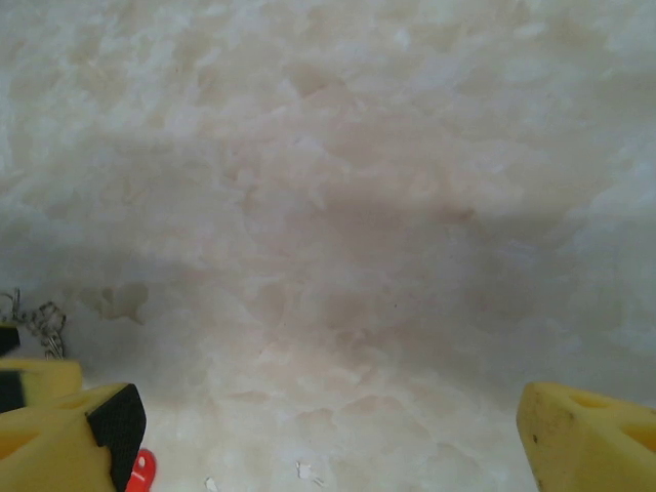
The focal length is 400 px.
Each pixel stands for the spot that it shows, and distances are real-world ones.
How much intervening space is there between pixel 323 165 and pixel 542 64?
14.3 centimetres

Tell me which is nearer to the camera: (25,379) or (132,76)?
(25,379)

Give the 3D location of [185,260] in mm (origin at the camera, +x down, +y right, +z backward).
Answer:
(7, -93, -262)

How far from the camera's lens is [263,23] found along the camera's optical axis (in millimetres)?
323

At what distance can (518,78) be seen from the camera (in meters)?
0.237

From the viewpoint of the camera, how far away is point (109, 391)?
3.32 inches

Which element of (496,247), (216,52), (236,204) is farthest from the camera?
(216,52)

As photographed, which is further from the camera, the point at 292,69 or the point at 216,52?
the point at 216,52

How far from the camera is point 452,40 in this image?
26.1cm

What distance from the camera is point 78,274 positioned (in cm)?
28.6

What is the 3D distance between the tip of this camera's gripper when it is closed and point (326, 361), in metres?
0.120

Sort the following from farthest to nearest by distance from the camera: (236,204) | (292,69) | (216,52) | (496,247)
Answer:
(216,52), (292,69), (236,204), (496,247)

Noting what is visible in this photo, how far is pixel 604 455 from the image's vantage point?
0.066 metres

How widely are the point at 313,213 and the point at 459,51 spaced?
14.1 cm

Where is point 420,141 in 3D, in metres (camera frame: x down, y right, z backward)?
(-0.065, 0.055, -0.241)

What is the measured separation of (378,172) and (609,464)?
196 mm

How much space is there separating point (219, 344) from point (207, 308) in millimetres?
25

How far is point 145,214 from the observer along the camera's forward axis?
28.7cm

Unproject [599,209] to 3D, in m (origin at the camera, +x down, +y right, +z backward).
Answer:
(-0.020, 0.134, -0.198)

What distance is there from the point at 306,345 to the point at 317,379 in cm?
1.9

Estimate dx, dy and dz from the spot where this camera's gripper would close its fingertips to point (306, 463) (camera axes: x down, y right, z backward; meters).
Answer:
(0.069, -0.011, -0.103)

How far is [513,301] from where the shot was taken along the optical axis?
19.5 centimetres

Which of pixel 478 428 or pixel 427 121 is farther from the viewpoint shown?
pixel 427 121

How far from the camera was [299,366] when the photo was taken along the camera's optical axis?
21.4cm

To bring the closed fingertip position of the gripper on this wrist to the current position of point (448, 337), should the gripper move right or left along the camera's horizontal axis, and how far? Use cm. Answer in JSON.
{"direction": "right", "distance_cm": 5.8}

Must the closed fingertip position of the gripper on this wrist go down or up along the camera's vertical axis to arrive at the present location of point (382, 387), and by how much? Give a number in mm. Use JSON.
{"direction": "down", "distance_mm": 32}

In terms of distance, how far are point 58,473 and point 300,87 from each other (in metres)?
0.268
